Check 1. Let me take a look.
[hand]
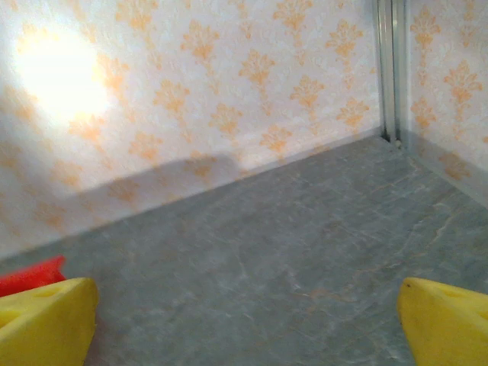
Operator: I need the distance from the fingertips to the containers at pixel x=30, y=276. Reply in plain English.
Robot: The separation between the fingertips and the containers at pixel x=30, y=276 measures 0.332 meters.
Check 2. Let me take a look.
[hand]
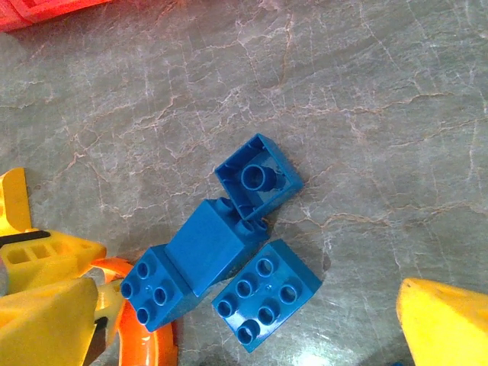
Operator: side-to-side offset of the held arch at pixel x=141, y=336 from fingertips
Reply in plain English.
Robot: The left/right gap between the gripper fingers and the held arch at pixel x=141, y=336 measures 0.066 meters to the left.
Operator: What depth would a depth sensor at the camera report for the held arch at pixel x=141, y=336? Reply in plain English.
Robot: From the lens, the held arch at pixel x=141, y=336 is about 0.183 meters away.
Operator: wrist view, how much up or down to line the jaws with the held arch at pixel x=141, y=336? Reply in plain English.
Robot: In the gripper's frame, the held arch at pixel x=141, y=336 sits relative to its pointing line, up or down, at 0.095 meters down.
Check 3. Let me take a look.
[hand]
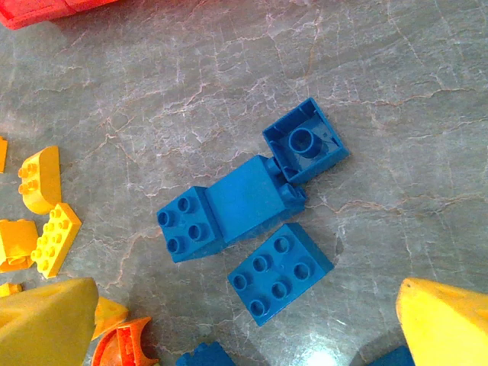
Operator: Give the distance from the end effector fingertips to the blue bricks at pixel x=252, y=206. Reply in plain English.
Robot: The distance separating the blue bricks at pixel x=252, y=206 from the fingertips is 0.061 meters.
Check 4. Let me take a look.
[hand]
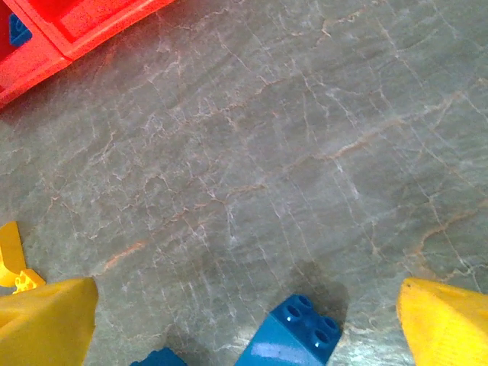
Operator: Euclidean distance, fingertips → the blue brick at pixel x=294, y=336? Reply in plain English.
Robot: Measured at the fingertips, my distance to the blue brick at pixel x=294, y=336 is 0.055 meters.
